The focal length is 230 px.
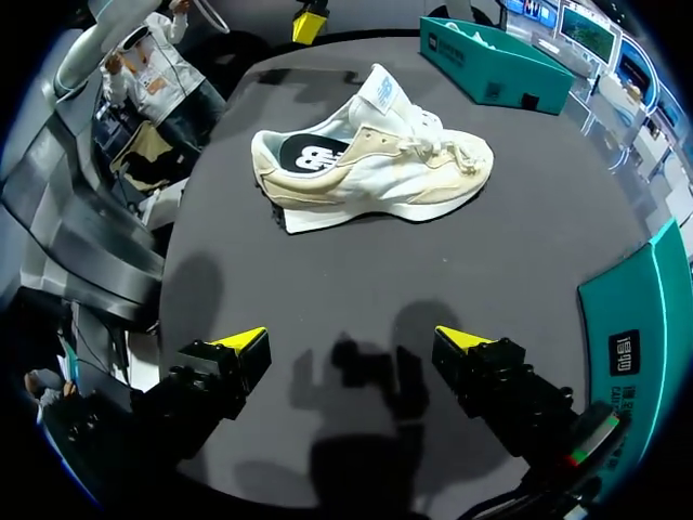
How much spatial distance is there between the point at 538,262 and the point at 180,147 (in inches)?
54.47

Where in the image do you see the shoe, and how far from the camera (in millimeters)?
(368,161), 198 millimeters

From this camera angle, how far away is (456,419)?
16.6 cm

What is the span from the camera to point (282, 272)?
26.1 cm

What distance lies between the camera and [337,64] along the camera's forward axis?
511 mm

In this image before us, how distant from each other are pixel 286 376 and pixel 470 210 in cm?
29.0

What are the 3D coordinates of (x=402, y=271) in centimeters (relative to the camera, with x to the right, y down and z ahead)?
(5.4, 2.4, 24.2)

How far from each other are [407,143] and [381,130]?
0.093 feet

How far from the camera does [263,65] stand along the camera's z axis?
0.637 metres

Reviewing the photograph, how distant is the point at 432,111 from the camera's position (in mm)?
355

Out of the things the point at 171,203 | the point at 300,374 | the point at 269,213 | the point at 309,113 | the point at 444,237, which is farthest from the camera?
the point at 171,203

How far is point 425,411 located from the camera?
6.97 inches

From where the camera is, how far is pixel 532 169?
0.275 metres

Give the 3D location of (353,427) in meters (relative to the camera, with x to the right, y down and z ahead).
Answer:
(0.002, 0.178, 0.179)

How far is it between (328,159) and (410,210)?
0.107 m

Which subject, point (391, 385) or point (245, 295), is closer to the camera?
point (391, 385)

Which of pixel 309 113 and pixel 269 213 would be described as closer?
pixel 269 213

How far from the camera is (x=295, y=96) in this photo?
441 millimetres
